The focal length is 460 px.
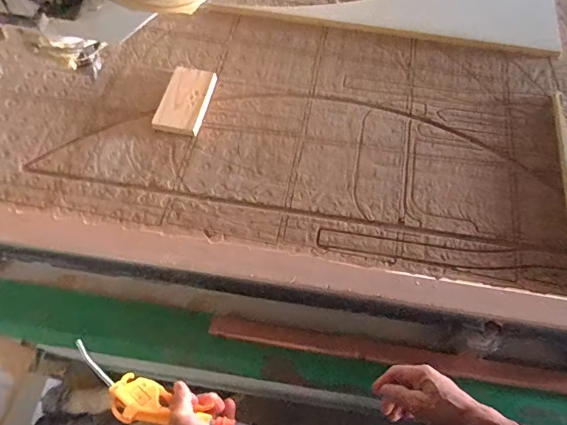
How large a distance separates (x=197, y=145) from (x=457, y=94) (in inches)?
21.18

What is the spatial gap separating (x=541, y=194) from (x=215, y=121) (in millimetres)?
625

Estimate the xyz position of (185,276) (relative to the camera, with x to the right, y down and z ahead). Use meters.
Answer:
(-0.155, 0.103, 0.743)

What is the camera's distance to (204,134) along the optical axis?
881 millimetres

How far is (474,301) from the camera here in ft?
2.28

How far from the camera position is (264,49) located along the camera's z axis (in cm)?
98.7

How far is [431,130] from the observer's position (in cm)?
87.6

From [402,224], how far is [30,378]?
1034 millimetres

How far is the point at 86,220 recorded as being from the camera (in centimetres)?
78.8

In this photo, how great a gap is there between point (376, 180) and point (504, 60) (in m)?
0.45

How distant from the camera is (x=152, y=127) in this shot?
880 mm

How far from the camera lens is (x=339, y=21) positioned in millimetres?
1027

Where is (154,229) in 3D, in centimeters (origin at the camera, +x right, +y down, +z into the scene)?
(-21.3, 2.8, 77.8)

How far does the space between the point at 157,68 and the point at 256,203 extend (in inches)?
15.29

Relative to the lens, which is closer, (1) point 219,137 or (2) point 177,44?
(1) point 219,137

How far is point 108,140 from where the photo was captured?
871mm

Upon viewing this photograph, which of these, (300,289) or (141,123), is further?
(141,123)

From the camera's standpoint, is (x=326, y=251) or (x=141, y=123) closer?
(x=326, y=251)

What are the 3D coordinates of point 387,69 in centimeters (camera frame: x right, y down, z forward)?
(22.3, -30.6, 96.1)

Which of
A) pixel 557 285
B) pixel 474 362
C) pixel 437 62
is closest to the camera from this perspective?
pixel 557 285

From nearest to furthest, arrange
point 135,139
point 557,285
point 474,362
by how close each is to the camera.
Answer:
point 557,285, point 474,362, point 135,139

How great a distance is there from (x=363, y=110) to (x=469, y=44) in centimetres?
33.4

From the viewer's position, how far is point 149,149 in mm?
859
